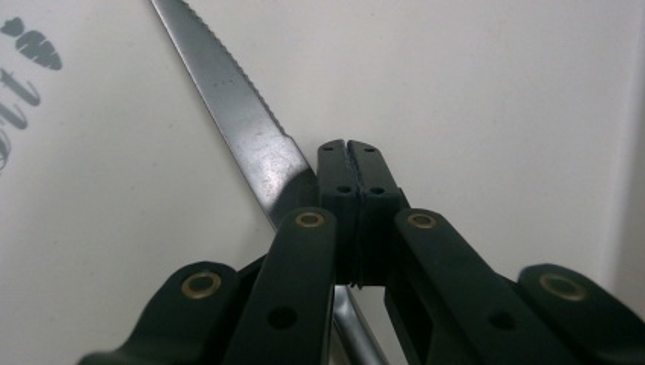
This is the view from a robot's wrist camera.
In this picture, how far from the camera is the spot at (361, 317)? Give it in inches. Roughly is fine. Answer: 4 inches
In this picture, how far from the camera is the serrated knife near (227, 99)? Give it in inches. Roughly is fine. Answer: 4 inches
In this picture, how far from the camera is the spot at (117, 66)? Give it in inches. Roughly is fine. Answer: 4 inches
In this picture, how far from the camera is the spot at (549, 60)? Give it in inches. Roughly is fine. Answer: 5 inches
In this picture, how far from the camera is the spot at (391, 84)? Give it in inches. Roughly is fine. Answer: 5 inches
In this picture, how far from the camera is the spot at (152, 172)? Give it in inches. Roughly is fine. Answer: 4 inches
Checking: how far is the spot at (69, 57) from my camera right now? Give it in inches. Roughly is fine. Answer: 4 inches
